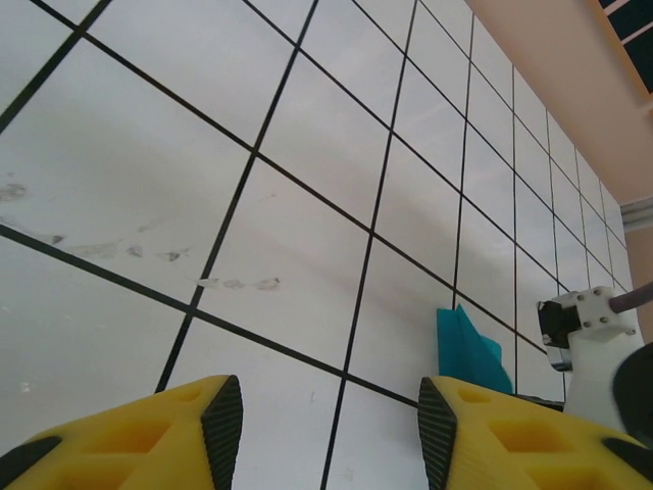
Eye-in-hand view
How far is the point at (26, 213) to the tabletop near (306, 153)?
Roughly 157 millimeters.
how far apart the point at (343, 430) and the point at (81, 232)
Roughly 168 millimeters.
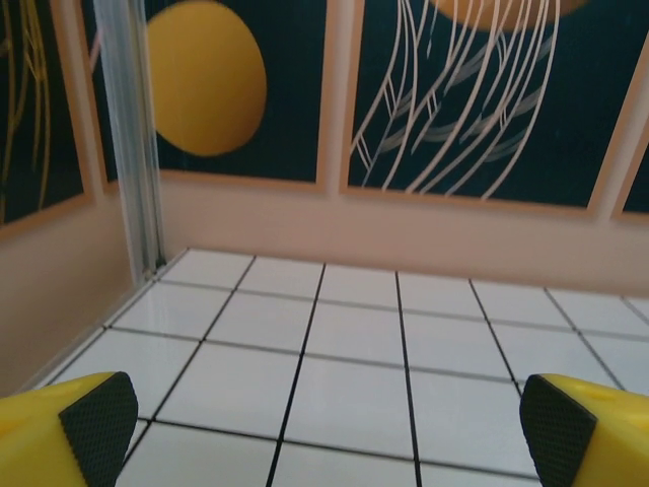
How far is the aluminium post near (137, 141) to the point at (277, 98)?
Roughly 183 millimeters.
how far apart the point at (613, 304) and the point at (644, 156)
Roughly 186 millimeters.
